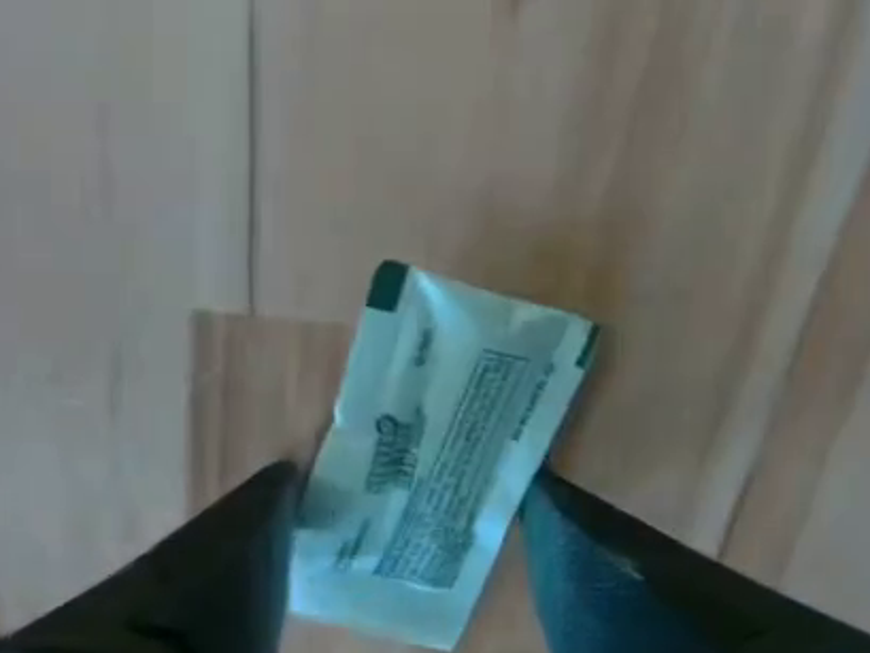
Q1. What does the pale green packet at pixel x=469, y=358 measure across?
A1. approx. 3.1 centimetres

